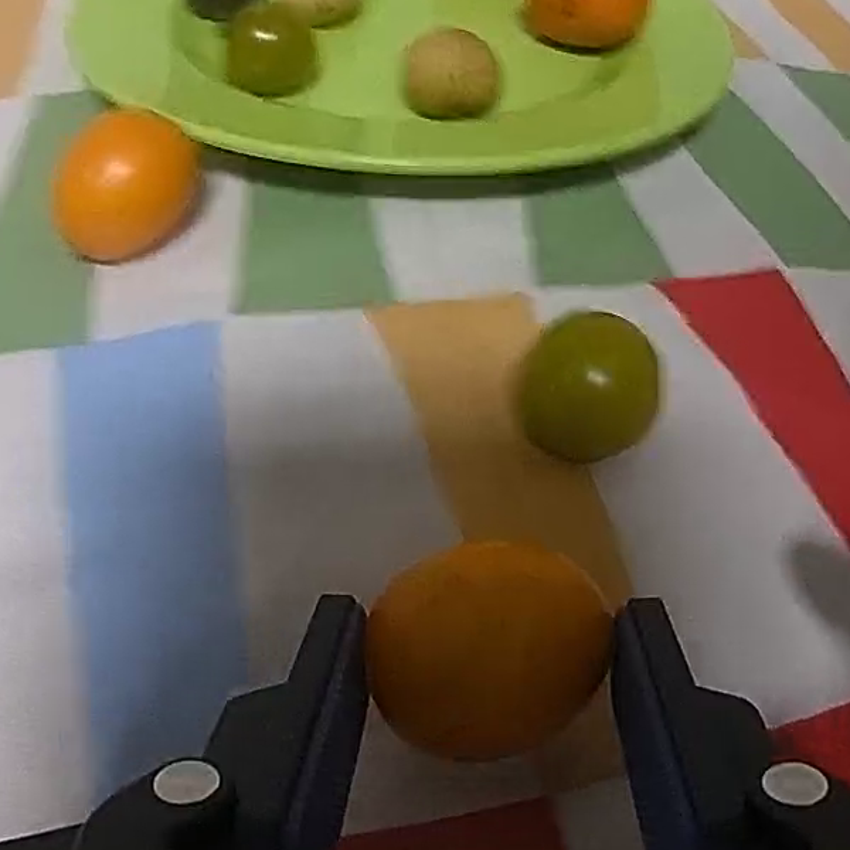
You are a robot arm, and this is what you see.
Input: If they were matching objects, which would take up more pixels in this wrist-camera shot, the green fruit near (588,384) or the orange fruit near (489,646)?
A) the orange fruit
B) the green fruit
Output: A
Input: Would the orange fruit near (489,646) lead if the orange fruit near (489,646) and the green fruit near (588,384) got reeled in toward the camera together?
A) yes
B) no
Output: A
